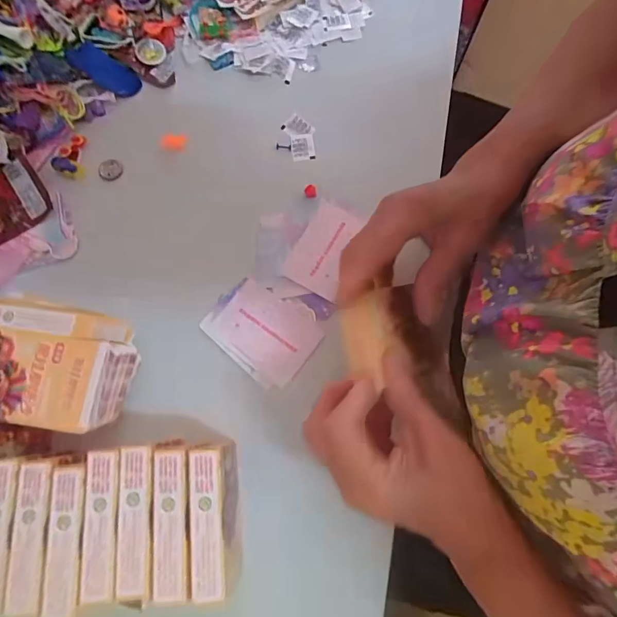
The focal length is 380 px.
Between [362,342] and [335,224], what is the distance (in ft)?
0.518

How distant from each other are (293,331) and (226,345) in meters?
0.061

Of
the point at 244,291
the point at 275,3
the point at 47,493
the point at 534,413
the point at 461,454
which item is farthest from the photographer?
the point at 275,3

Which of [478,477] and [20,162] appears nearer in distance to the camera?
[478,477]

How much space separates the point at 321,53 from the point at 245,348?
0.341 meters

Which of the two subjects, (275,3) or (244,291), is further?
(275,3)

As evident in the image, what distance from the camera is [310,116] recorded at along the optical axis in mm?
425

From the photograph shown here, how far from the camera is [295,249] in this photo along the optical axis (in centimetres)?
35.7

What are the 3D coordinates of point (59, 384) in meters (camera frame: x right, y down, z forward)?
(-0.183, 0.056, 0.278)

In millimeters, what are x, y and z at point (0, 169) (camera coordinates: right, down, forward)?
(-305, -138, 374)

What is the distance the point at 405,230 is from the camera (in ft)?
0.775

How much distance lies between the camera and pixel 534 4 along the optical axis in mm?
489

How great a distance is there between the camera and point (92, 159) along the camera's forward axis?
15.34 inches

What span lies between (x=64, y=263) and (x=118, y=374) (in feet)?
0.464

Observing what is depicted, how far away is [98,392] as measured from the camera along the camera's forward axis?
0.927 ft

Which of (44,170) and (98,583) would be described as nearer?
(98,583)

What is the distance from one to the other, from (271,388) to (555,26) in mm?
586

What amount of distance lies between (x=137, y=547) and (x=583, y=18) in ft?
1.588

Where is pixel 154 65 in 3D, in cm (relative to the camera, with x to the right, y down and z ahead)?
(-17.0, -26.8, 41.8)

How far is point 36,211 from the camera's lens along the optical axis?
1.218ft

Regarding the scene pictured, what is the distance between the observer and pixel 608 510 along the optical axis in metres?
0.163

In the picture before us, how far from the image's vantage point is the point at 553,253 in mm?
221

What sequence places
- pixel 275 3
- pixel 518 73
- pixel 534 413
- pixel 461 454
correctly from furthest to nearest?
pixel 518 73
pixel 275 3
pixel 461 454
pixel 534 413
